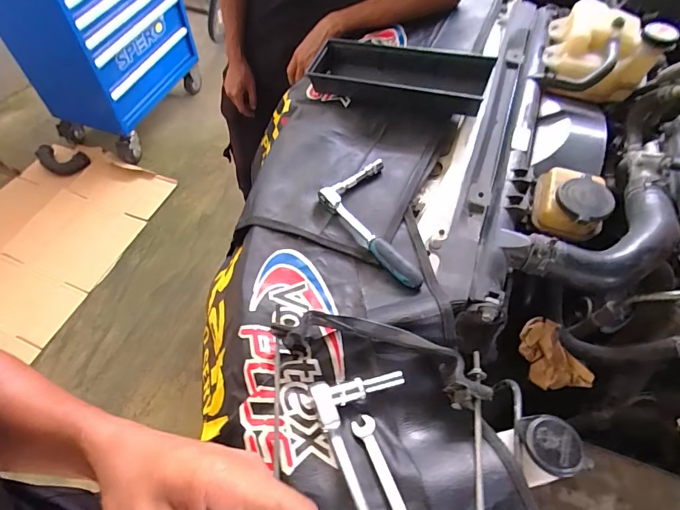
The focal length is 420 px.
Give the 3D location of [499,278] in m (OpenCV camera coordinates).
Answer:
(0.184, 0.027, 0.501)

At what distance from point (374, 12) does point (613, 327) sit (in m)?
0.683

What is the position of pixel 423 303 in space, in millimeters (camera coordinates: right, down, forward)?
(90, 53, 466)

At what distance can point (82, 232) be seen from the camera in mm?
1616

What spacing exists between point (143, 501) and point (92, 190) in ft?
5.898

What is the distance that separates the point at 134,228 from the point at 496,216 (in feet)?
5.016

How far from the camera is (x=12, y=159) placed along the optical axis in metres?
1.653

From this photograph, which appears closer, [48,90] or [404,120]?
[404,120]

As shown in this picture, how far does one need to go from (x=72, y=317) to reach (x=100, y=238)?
34.6 centimetres

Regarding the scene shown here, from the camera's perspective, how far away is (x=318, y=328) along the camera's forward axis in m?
0.464

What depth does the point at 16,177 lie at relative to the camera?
1.640m

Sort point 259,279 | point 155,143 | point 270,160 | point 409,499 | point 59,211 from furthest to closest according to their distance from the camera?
point 155,143
point 59,211
point 270,160
point 259,279
point 409,499

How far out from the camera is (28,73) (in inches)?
55.36

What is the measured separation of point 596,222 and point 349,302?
1.062 feet

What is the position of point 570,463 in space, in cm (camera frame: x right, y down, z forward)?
(20.0, 18.2, 38.1)

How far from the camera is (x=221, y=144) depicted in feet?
6.185

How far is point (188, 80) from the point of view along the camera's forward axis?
1.898 meters

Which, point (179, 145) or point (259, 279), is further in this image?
point (179, 145)

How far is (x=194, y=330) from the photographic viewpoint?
4.795 feet

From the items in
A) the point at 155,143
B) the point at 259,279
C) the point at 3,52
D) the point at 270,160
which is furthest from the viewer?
the point at 155,143

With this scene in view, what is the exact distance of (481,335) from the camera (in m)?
0.528

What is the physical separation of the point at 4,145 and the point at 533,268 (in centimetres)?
202.9

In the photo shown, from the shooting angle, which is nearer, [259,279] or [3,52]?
[259,279]
